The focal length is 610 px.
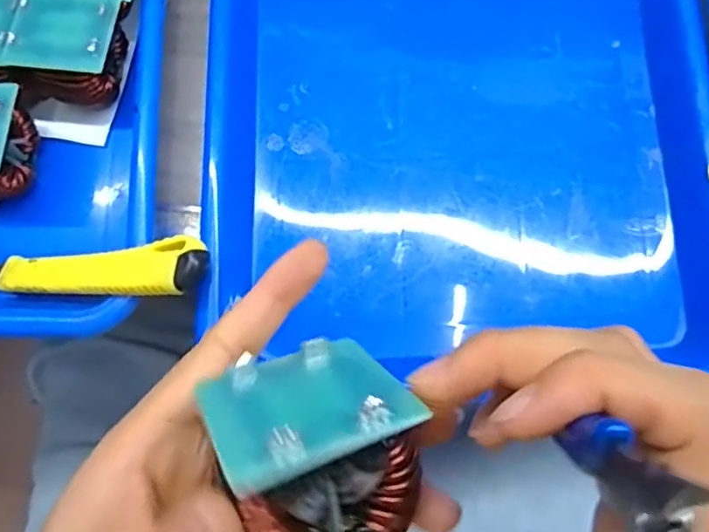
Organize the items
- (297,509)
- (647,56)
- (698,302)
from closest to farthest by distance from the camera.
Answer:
(297,509) < (698,302) < (647,56)

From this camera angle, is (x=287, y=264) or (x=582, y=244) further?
(x=582, y=244)

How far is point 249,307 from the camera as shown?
0.610 ft

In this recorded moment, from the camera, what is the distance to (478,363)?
0.139 m

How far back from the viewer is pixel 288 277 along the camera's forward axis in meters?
0.190

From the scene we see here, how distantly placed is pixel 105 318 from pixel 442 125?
191mm

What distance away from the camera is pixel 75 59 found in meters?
0.293

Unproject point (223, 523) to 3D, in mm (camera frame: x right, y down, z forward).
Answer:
(-27, 53, 135)

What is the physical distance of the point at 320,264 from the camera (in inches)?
7.64

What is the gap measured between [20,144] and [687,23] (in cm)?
34.8

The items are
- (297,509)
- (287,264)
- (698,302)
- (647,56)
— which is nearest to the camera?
(297,509)

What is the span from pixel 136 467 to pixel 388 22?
26.2 centimetres

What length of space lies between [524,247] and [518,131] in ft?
0.208

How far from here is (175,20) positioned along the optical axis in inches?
13.56

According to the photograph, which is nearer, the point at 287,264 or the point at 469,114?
the point at 287,264

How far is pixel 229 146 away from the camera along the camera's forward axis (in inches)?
12.06

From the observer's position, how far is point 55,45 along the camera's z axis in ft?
0.970

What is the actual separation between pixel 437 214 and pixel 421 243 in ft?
0.057

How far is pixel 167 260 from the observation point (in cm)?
27.0

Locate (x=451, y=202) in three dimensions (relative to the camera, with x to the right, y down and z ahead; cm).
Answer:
(5.1, -3.4, 31.2)

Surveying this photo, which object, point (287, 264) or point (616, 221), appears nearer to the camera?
point (287, 264)

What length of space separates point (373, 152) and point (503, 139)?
69 millimetres

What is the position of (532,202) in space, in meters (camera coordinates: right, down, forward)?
(0.092, -0.033, 0.308)
